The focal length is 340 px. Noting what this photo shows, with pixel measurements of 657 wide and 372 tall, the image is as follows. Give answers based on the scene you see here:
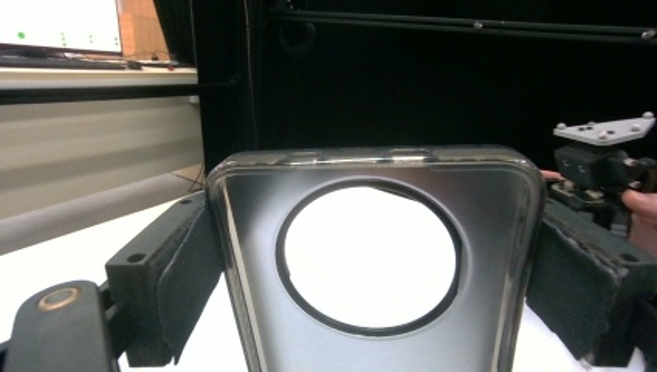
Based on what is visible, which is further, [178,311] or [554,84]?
[554,84]

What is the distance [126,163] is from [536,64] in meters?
1.681

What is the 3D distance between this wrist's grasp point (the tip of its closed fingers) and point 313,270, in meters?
0.032

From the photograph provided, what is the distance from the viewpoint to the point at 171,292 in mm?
68

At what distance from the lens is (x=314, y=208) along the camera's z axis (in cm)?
8.3

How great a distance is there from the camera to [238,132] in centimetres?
152.4

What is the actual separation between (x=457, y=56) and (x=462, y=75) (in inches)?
2.54

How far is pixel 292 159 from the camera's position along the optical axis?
80 mm

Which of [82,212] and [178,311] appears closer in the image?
[178,311]

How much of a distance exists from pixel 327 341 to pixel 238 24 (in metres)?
1.494

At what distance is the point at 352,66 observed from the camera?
4.527ft

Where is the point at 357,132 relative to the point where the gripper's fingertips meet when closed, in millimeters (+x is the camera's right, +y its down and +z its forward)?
(111, -238, 1335)

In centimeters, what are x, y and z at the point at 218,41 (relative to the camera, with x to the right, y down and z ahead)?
(-43.7, -56.8, 131.1)

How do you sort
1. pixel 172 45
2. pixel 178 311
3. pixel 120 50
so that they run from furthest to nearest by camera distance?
1. pixel 172 45
2. pixel 120 50
3. pixel 178 311

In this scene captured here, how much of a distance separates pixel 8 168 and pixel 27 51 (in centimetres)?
52.8

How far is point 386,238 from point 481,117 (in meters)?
1.217

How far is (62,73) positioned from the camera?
1206 millimetres

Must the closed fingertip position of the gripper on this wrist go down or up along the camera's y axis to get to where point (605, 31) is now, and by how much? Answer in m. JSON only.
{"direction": "up", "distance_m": 0.424}

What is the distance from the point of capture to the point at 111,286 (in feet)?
0.207

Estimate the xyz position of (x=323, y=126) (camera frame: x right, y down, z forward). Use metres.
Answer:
(-0.028, -0.272, 1.533)

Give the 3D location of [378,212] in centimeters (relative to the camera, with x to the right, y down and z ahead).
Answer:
(1.2, 0.6, 8.3)

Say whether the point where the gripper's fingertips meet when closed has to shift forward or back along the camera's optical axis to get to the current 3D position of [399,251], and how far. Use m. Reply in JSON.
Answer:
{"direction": "back", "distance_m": 0.027}

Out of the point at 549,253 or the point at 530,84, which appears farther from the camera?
the point at 530,84

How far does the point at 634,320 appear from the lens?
0.199 feet

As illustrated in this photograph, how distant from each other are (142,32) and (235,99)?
0.959 m

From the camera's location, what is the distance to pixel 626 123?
0.912 feet

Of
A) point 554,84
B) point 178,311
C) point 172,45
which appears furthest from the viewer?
point 172,45
